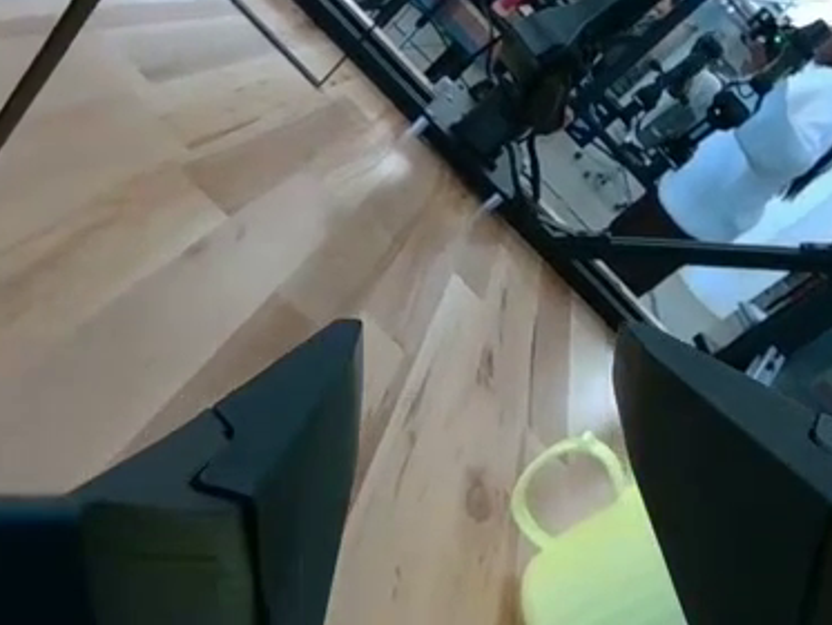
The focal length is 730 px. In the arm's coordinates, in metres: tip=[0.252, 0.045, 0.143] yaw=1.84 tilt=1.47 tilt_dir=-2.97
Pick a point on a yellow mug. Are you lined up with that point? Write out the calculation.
Yellow mug: at (596, 536)
Going straight down, the gripper lands: below the picture
Offset right in the picture ≈ 0.188 m
Offset up in the picture ≈ 0.136 m
Picture right, in the arm's axes = (cos(yaw), sin(yaw)) = (cos(1.84), sin(1.84)) = (-0.266, 0.964)
Picture up, in the arm's axes = (-sin(yaw), cos(yaw)) = (-0.964, -0.266)
Move = offset right × picture right + offset up × picture up = 0.188 × (-0.266, 0.964) + 0.136 × (-0.964, -0.266) = (-0.181, 0.145) m
New position = tip + move = (0.252, 0.045) + (-0.181, 0.145) = (0.071, 0.190) m
Distance to move = √((-0.181)² + 0.145²) = 0.232 m
Lined up (within 0.02 m)? 0.232 ≥ 0.02, so no
